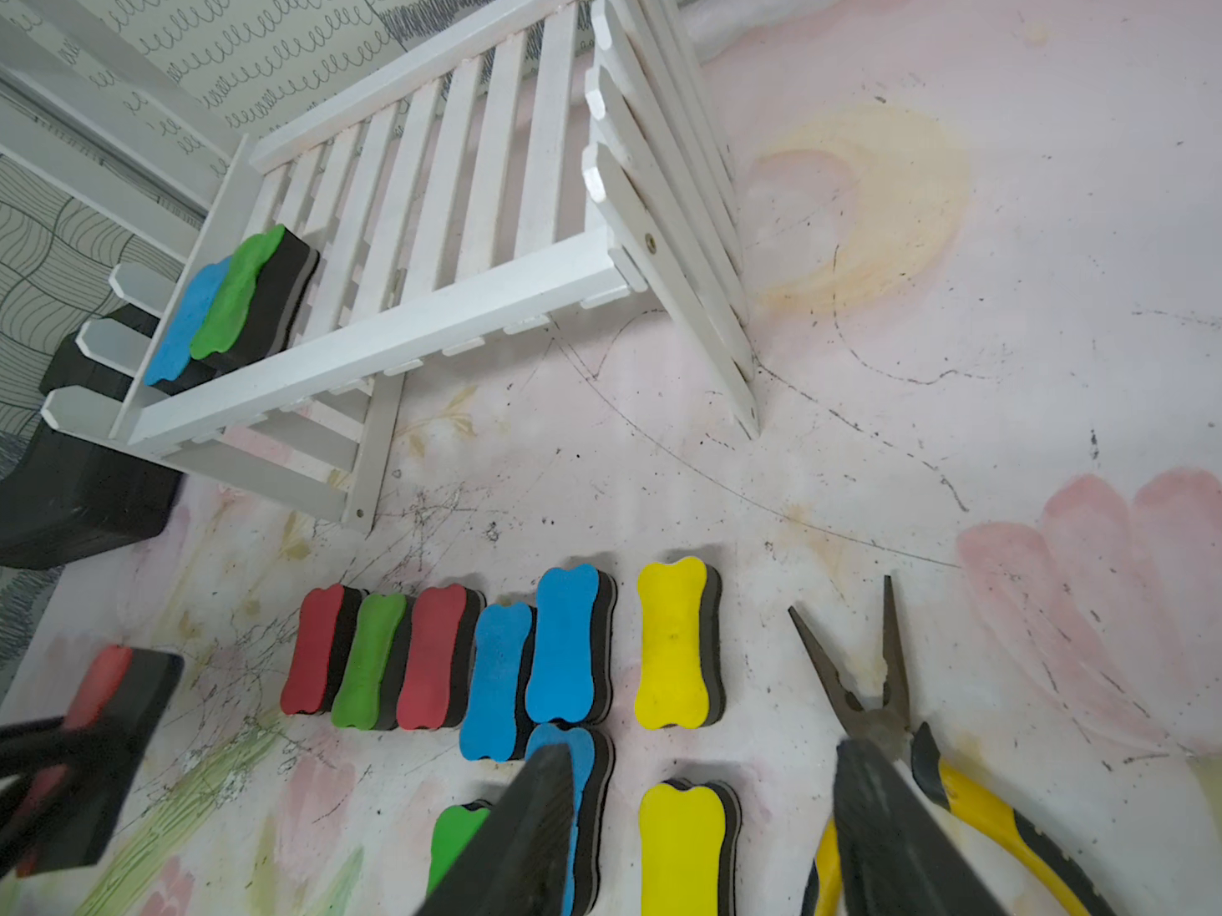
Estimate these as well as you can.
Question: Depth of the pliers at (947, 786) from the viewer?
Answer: Approximately 204 mm.

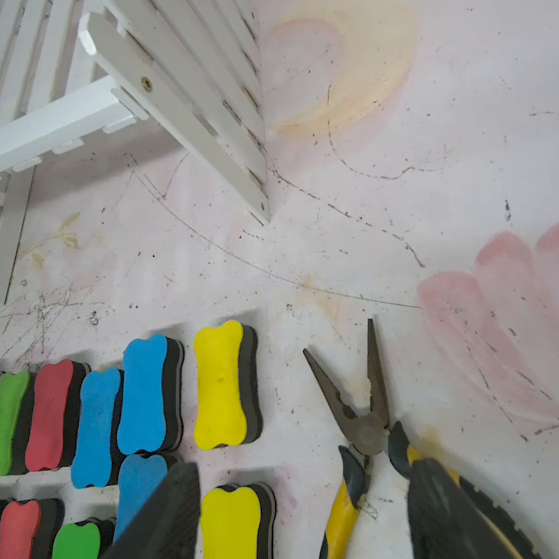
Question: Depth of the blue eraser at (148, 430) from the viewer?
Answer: Approximately 268 mm.

